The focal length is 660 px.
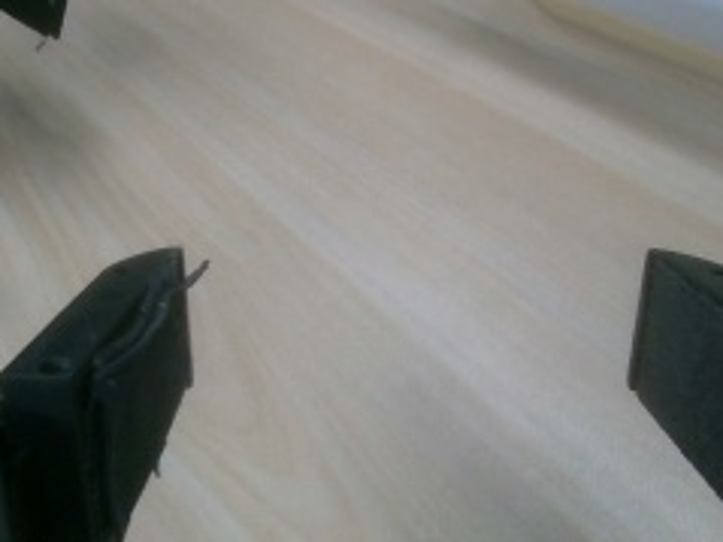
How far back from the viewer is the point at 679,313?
8.8 cm

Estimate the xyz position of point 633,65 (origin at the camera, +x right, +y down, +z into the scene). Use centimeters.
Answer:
(9.3, -7.0, 22.2)

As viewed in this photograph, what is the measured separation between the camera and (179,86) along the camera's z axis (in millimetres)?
270

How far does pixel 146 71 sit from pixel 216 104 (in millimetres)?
49

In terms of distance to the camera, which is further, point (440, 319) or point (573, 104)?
point (573, 104)

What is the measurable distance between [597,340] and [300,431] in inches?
3.10

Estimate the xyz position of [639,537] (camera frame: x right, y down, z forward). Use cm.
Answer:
(5.8, 5.6, 14.1)

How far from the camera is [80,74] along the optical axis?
0.962ft

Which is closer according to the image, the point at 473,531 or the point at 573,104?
the point at 473,531

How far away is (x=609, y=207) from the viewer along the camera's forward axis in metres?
0.191

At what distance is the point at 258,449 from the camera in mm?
170

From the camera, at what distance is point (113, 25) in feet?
1.025

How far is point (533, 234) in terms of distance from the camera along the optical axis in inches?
7.51

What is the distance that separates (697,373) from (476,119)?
152 millimetres

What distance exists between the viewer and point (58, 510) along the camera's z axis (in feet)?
0.220

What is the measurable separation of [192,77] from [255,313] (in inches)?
5.03

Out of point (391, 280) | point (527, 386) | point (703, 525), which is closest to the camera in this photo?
point (703, 525)

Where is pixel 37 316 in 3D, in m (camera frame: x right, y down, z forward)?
(-0.106, 0.015, 0.213)

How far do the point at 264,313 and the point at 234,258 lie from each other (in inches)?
0.98

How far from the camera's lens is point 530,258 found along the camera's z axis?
0.186 metres

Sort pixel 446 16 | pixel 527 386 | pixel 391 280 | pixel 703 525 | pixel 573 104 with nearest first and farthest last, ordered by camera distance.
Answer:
pixel 703 525
pixel 527 386
pixel 391 280
pixel 573 104
pixel 446 16

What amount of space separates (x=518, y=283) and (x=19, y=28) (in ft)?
0.968
